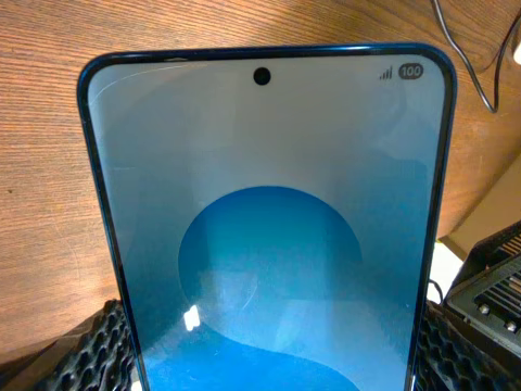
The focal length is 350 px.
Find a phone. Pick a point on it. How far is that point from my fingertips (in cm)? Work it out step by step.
Where the fingertips would meet: pixel (273, 321), depth ≈ 9.5 cm
Phone: pixel (268, 148), depth ≈ 7.5 cm
Ahead = object depth − fingertip depth = 7.5 − 9.5 = -2.0 cm
Right of the fingertips ≈ -0.1 cm
Down from the fingertips ≈ -4.4 cm
Total distance = √(ahead² + right² + down²) = √((-2.0)² + (-0.1)² + (-4.4)²) = 4.8 cm
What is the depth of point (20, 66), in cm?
16.1
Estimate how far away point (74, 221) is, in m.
0.23
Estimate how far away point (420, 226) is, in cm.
8.1
